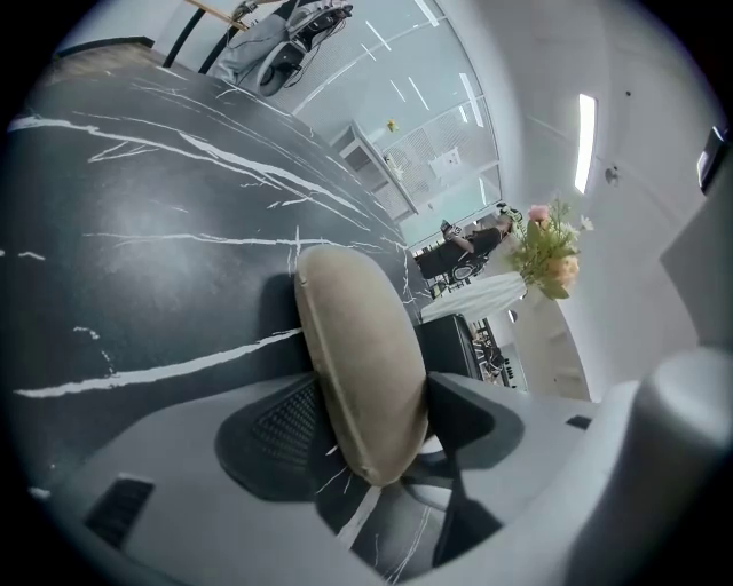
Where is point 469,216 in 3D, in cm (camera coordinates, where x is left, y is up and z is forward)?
(-202.6, 151.1, 309.2)

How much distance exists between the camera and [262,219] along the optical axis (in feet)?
0.398

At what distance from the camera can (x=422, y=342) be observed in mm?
282

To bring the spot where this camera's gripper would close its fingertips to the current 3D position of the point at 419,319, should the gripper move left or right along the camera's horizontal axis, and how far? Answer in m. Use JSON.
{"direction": "right", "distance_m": 0.093}

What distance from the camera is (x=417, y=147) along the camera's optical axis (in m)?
1.968

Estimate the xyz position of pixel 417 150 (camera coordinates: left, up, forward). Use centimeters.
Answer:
(-67.8, 199.2, 201.1)

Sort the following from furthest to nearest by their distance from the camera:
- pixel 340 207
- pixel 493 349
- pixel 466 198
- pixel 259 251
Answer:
pixel 466 198
pixel 493 349
pixel 340 207
pixel 259 251

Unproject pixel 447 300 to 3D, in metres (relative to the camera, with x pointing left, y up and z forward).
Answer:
(-0.154, -0.019, 0.326)

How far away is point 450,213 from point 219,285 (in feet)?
12.176

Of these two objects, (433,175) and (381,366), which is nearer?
(381,366)

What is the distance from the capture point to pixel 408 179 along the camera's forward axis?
2.391 metres

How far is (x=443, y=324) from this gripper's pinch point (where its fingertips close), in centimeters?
21.1

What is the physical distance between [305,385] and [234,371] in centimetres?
3.8

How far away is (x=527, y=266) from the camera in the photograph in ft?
0.877

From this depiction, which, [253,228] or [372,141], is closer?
[253,228]

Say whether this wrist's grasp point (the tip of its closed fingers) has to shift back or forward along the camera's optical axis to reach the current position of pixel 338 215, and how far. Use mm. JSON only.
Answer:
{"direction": "forward", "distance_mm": 123}

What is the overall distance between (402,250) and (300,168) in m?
0.326

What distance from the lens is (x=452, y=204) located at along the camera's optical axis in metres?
2.855

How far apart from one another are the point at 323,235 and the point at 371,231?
15.2 cm

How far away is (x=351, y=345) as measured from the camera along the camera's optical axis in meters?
0.077

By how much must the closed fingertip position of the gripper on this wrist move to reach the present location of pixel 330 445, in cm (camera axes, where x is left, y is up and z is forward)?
(3.1, -3.9, -2.8)

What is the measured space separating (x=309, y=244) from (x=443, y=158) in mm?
3009

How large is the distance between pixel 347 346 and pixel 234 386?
0.061 meters

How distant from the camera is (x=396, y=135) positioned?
181.8 centimetres

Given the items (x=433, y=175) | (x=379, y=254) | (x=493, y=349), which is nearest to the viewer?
(x=379, y=254)

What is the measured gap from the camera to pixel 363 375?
0.242 feet
